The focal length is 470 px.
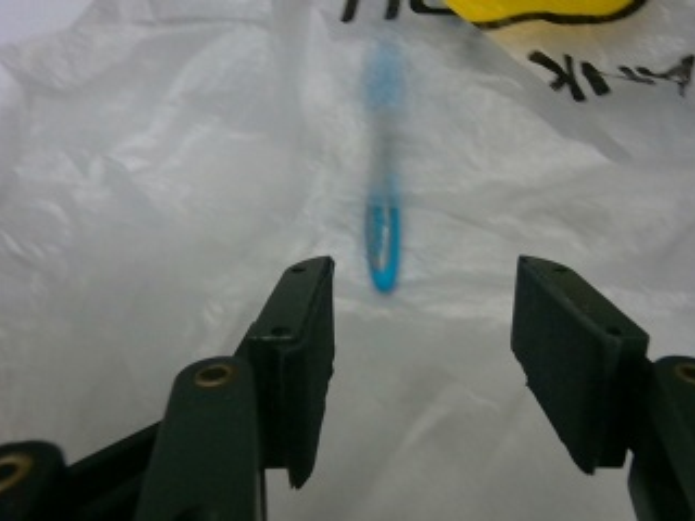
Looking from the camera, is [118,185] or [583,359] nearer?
[583,359]

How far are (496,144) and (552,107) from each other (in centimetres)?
3.5

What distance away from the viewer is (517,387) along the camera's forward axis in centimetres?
15.3

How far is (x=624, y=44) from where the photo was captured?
21.9cm

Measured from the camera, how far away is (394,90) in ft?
0.72

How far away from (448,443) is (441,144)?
0.400 ft

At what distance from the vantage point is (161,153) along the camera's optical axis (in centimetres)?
21.2

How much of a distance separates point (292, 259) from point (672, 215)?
0.15m

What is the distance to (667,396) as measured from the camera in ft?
0.19

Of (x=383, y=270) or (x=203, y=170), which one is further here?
(x=203, y=170)

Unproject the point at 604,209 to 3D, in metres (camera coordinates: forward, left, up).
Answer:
(0.180, -0.103, 0.020)

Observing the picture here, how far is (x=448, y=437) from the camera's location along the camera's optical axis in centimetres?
14.8

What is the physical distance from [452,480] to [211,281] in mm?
110

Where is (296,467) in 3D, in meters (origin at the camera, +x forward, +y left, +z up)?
(0.074, 0.008, -0.032)

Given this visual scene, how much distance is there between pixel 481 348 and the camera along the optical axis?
16.0cm

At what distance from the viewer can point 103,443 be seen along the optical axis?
158 mm

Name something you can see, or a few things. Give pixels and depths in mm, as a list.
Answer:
- blue toothbrush (383, 218): 187 mm

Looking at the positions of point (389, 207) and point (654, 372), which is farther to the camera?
point (389, 207)
